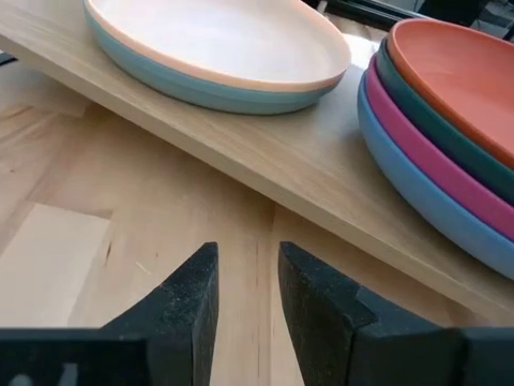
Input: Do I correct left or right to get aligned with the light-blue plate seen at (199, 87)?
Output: left
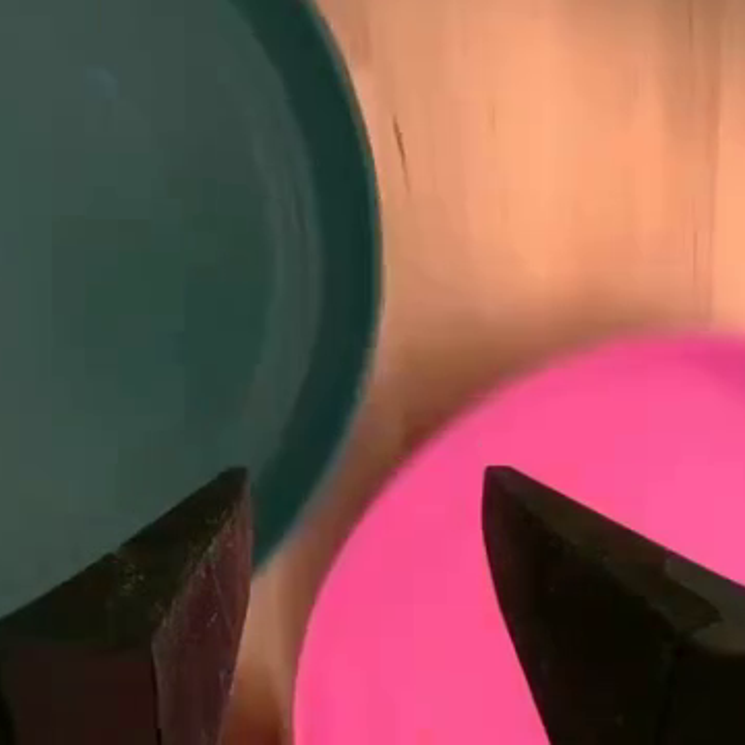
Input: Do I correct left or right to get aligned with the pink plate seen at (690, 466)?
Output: right
